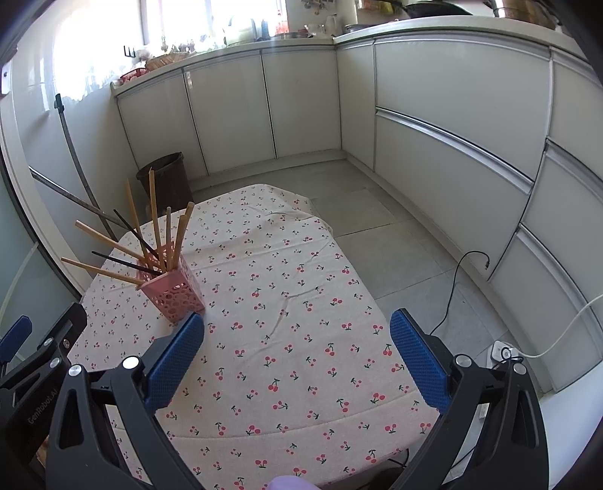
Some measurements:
For the log: distance between the point at (280, 95) and the point at (219, 357)?
a) 27 in
b) 8 in
c) 15 in
d) 48 in
Answer: d)
Which is more close to camera, the point at (259, 212) or the point at (219, 357)?
a) the point at (259, 212)
b) the point at (219, 357)
Answer: b)
which of the point at (100, 242) and the point at (197, 293) does the camera see from farther away
a) the point at (197, 293)
b) the point at (100, 242)
Answer: b)
